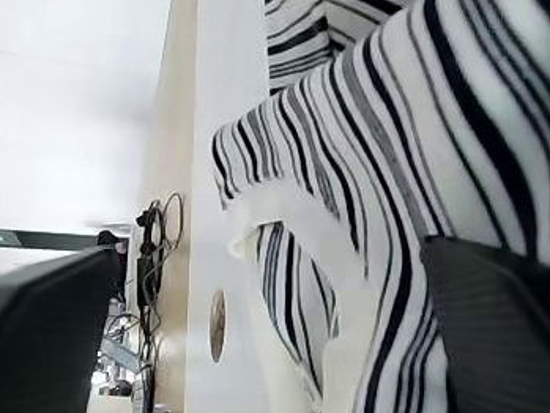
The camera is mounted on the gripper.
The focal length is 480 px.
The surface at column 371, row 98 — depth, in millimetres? 131 millimetres
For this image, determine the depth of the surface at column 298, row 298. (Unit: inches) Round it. 7 inches
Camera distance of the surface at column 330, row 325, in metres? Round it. 0.14 metres
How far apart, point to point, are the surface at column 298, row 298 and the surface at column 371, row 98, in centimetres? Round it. 8 centimetres
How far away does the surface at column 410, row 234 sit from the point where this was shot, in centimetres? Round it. 11 centimetres
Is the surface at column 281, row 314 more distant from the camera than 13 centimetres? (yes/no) yes
